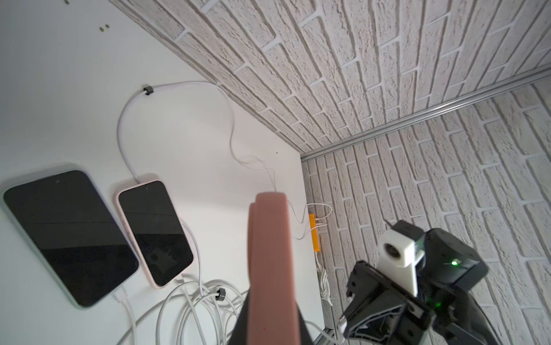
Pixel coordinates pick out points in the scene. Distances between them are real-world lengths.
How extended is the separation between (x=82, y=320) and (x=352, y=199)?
0.829 metres

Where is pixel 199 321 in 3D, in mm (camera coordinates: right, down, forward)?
(-126, 234, 337)

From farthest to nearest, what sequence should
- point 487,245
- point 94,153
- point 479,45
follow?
point 487,245
point 479,45
point 94,153

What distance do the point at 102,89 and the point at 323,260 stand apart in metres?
0.871

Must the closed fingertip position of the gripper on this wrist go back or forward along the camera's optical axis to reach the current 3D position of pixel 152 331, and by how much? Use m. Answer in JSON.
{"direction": "back", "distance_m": 0.037}

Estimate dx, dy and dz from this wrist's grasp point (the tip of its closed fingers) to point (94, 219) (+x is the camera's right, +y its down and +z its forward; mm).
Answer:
(-226, -1, 152)

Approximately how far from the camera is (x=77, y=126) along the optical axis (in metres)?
0.261

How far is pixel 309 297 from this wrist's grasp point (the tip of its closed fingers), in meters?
0.696

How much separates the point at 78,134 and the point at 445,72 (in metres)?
0.852

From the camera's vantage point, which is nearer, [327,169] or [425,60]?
[425,60]

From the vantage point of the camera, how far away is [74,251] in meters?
0.227

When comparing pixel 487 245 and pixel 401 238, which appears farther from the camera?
pixel 487 245

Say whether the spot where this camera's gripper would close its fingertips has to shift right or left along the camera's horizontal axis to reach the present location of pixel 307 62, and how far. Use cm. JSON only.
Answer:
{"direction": "right", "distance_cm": 9.2}

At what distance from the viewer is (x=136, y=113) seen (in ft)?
1.085

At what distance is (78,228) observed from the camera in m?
0.234

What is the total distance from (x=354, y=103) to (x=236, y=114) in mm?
392

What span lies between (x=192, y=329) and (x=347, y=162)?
77.7 centimetres

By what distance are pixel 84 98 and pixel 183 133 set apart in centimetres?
15.2

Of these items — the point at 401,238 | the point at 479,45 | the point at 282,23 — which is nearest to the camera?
the point at 401,238

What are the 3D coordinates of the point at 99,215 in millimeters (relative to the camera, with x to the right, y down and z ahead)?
(-225, 45, 253)

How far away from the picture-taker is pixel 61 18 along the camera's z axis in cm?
27.5

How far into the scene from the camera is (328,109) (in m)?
0.663

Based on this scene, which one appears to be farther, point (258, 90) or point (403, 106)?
point (403, 106)

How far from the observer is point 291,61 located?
1.577 feet

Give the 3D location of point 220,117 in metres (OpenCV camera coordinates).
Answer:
(-0.134, -0.148, 0.506)

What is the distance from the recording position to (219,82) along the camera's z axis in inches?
20.29

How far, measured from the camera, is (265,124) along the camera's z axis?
703mm
